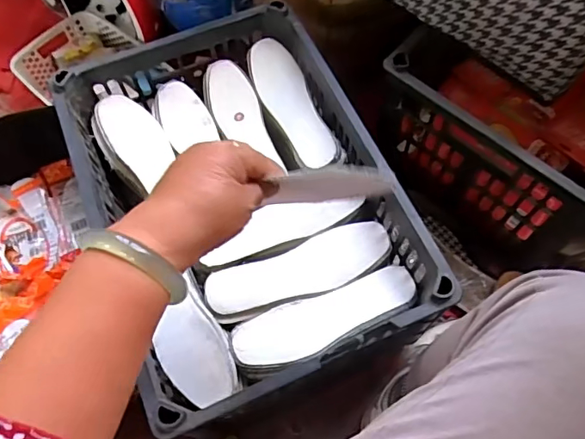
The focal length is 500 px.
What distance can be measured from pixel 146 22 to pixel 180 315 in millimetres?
607

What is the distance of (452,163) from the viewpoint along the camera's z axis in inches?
29.57

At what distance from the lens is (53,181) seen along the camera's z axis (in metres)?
0.87

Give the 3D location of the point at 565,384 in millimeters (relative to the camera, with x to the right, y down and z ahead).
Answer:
(167, 101, 302)

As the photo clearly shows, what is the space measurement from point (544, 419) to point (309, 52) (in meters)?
0.53

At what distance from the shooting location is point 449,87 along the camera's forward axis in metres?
0.89

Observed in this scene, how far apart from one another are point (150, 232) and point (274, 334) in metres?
0.31

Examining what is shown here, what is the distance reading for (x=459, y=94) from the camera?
88.6cm

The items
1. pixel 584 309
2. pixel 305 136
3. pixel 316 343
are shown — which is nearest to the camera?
pixel 584 309

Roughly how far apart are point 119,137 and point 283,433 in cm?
48.8

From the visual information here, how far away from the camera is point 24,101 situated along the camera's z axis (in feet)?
3.32

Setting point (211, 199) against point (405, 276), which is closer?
point (211, 199)

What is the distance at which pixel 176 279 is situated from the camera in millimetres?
324

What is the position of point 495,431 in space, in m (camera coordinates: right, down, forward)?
(0.124, 0.130, 0.303)

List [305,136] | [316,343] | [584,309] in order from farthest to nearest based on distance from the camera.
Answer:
[305,136], [316,343], [584,309]

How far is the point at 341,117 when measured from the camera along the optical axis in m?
0.65

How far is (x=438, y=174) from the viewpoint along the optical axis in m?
0.80

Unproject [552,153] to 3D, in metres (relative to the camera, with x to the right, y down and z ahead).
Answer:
(0.437, -0.110, 0.835)

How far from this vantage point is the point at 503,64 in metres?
0.66

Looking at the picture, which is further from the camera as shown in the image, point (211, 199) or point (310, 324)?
point (310, 324)

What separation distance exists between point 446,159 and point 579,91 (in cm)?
35.0

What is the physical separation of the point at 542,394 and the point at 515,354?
1.27 inches
